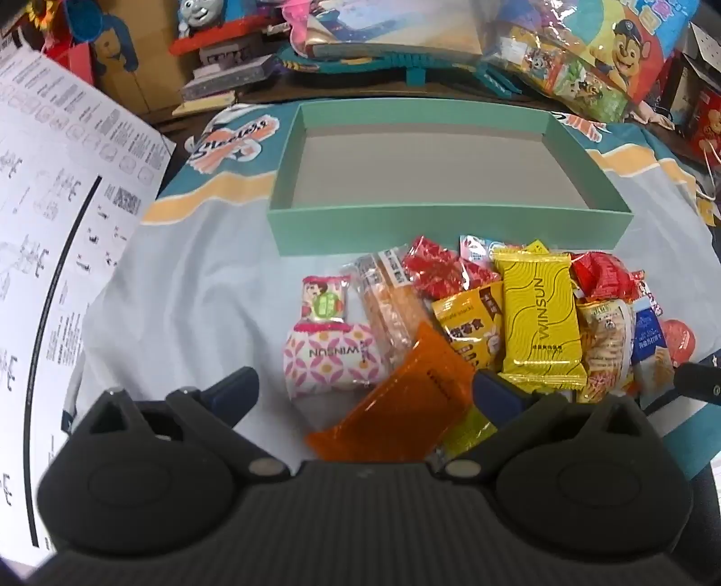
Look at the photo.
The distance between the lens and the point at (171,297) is 0.287 metres.
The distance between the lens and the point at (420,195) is 0.367 metres.
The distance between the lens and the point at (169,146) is 0.586 metres.
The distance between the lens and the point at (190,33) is 0.446 metres.
